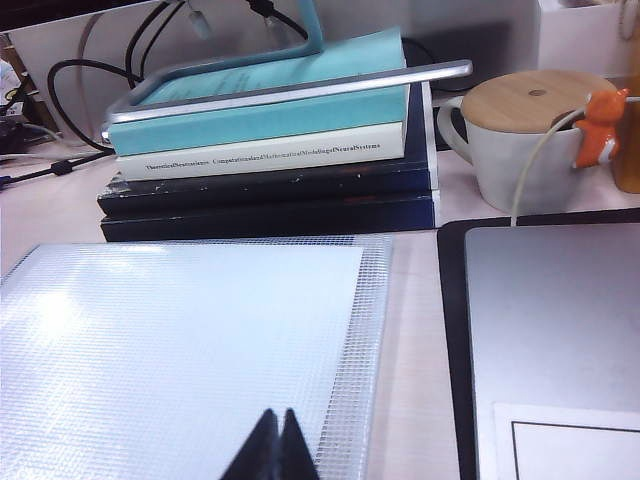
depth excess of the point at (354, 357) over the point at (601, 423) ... 7.5 cm
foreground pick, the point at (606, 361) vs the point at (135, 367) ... The point at (606, 361)
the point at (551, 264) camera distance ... 26.7 cm
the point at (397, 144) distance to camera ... 34.9 cm
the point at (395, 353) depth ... 26.2 cm
